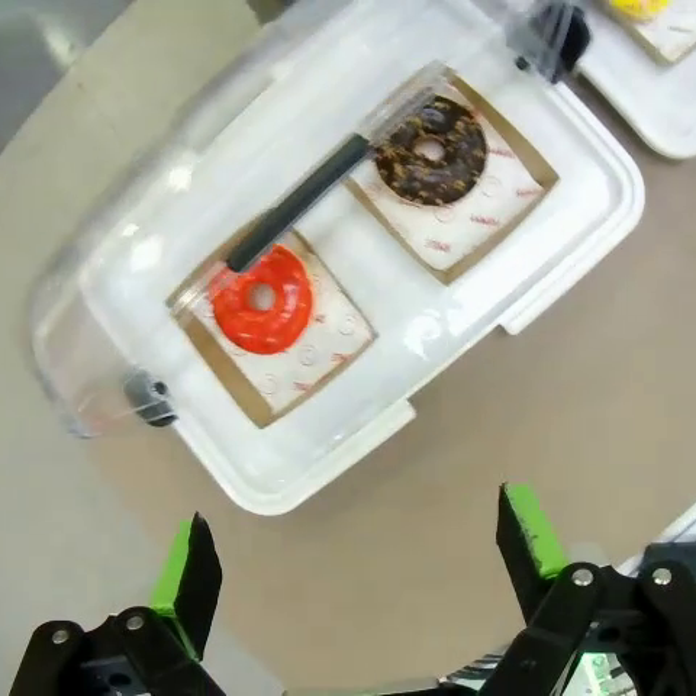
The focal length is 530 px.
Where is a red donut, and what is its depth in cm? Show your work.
Pixel: (267, 332)
Edges: (220, 327), (309, 283)
Apparent span = √((309 - 220)² + (327 - 283)²) = 99 px
Actual span ≈ 8.1 cm
Depth = focal length × actual span / apparent span = 530 × 8.1 / 99 = 43.4 cm
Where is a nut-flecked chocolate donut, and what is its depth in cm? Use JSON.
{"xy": [421, 180], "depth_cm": 40.8}
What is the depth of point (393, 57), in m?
0.41
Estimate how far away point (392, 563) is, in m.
0.45
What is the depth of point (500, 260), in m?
0.41
